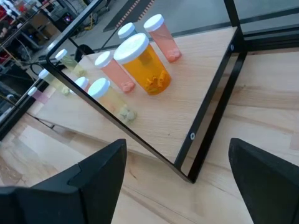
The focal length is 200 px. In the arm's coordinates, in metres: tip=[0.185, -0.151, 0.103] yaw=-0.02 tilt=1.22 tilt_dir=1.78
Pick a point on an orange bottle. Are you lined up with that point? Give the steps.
Orange bottle: pixel (143, 64)
Where the gripper would land if lowered vertically: (236, 212)
Gap right in the picture ≈ -0.038 m
Gap up in the picture ≈ 0.134 m
Picture right, in the arm's axes = (cos(yaw), sin(yaw)) = (cos(-0.02), sin(-0.02)) = (1.000, -0.020)
Picture up, in the arm's axes = (-sin(yaw), cos(yaw)) = (0.020, 1.000)
Move = gap right · picture right + gap up · picture up = -0.038 · (1.000, -0.020) + 0.134 · (0.020, 1.000) = (-0.035, 0.135) m
Goal = tip + move = (0.185, -0.151) + (-0.035, 0.135) = (0.150, -0.016) m
Length of the move = √((-0.035)² + 0.135²) = 0.139 m
Lined up (within 0.02 m)? 0.139 ≥ 0.02, so no
